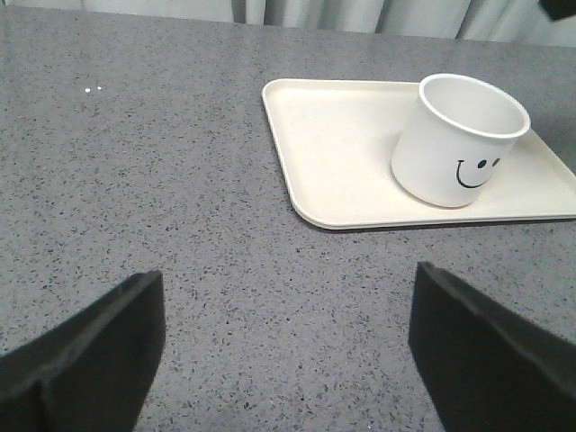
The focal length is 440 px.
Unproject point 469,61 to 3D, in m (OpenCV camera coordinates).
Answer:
(0.258, -0.192, 0.636)

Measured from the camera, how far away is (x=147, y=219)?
34.0cm

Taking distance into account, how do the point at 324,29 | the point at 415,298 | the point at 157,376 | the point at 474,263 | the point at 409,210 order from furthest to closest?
the point at 324,29, the point at 409,210, the point at 474,263, the point at 157,376, the point at 415,298

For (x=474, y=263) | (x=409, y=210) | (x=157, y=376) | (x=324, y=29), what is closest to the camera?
(x=157, y=376)

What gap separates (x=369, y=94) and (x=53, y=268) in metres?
0.380

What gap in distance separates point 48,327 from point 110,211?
9.8 cm

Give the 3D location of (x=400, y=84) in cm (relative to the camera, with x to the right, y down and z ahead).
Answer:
(13.4, -13.5, 53.3)

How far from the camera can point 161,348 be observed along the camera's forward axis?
11.0 cm

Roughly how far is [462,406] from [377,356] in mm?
213

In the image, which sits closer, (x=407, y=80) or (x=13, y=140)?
(x=13, y=140)

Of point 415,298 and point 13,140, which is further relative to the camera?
point 13,140

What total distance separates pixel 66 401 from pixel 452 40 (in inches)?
28.50

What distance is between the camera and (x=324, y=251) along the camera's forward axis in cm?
34.6

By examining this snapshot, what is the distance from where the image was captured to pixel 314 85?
0.508 metres

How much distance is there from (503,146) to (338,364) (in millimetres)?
208

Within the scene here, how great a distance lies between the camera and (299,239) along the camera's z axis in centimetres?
35.0

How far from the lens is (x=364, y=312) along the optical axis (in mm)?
312

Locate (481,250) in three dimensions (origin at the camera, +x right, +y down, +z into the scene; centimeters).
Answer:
(16.2, 4.6, 37.3)

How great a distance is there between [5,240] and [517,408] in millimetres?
330

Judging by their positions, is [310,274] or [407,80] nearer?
[310,274]

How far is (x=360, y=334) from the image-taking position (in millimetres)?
299

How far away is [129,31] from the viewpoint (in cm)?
54.0

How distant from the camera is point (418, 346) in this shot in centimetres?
10.8
